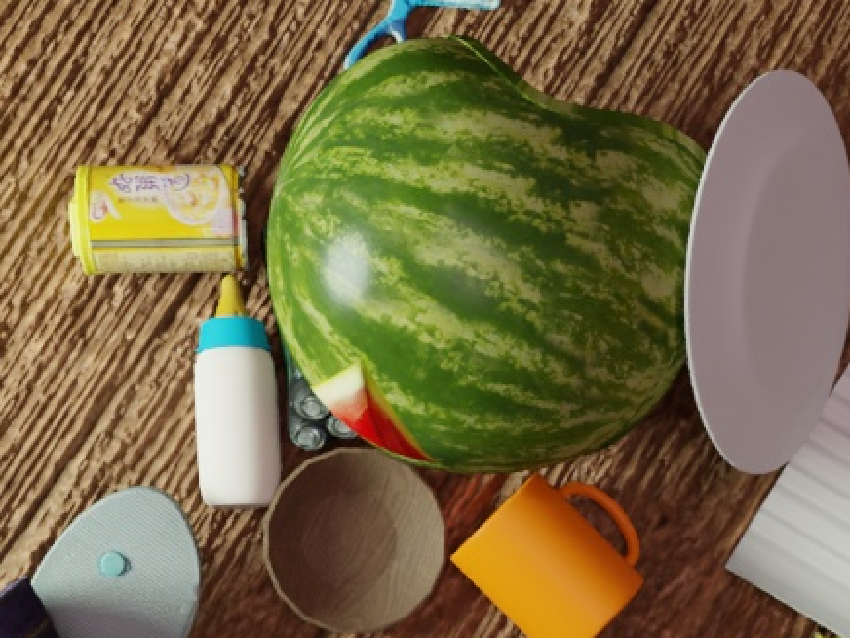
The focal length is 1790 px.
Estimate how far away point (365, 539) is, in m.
1.112
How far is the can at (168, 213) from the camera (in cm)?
111.0
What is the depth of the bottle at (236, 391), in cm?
111.8
